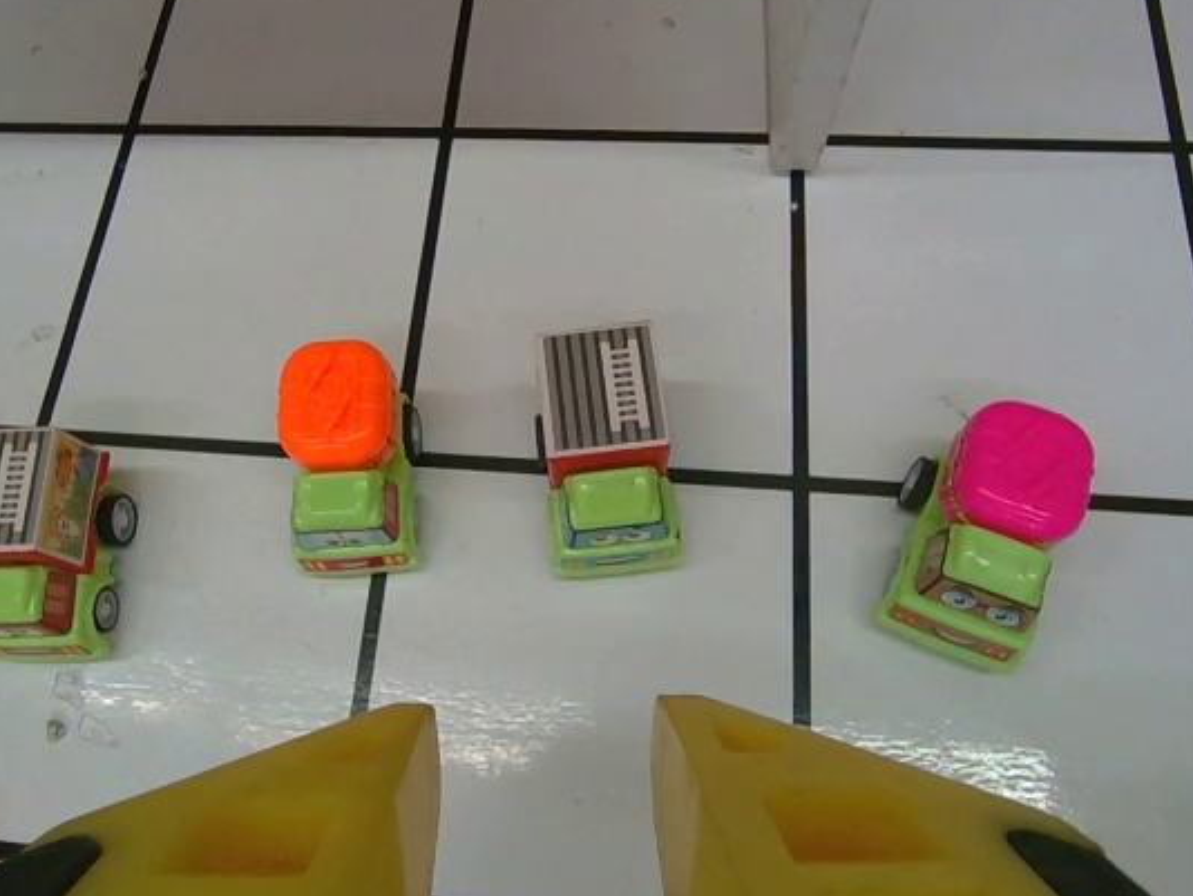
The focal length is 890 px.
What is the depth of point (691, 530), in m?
0.211
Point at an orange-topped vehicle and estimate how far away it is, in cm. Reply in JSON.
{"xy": [349, 423], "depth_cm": 19.1}
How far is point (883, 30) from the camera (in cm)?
25.6
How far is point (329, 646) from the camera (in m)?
0.210
